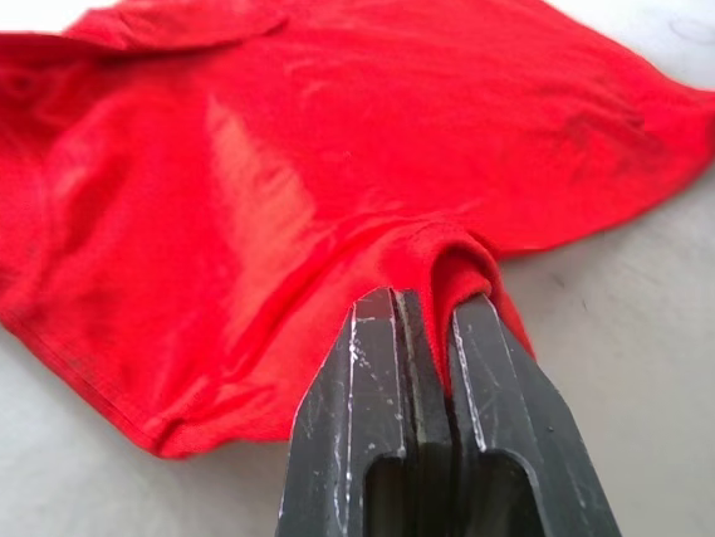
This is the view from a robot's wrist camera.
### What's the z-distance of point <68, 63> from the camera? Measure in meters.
0.244 metres

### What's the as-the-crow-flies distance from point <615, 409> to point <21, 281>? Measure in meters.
0.212 metres

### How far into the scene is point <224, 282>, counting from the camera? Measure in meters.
0.181 metres

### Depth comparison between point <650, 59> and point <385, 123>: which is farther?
point <650, 59>

